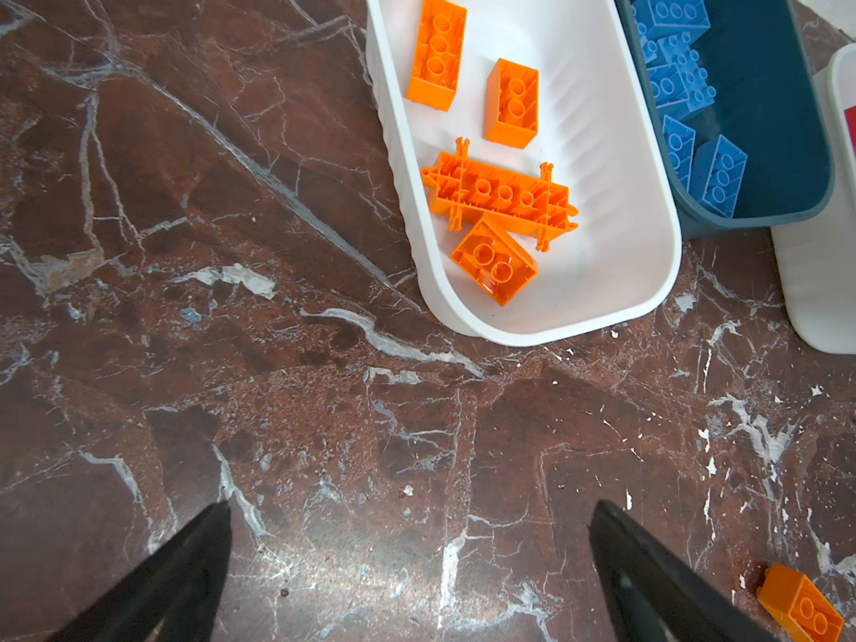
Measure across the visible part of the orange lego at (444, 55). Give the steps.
Physical span ≈ 3.1 cm
Opposite edges: (415, 50), (460, 58)
Span in the image = sqrt((460 - 415)^2 + (58 - 50)^2) = 46 px
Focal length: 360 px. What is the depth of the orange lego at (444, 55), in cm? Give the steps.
Depth = focal length * physical span / span in the image = 360 * 3.1 / 46 = 24.3 cm
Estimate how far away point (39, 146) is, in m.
0.201
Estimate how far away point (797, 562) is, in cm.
29.1
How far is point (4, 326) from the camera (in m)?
0.187
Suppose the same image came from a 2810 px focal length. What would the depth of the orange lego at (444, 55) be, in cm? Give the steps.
Depth = focal length * physical span / span in the image = 2810 * 3.1 / 46 = 189.4 cm
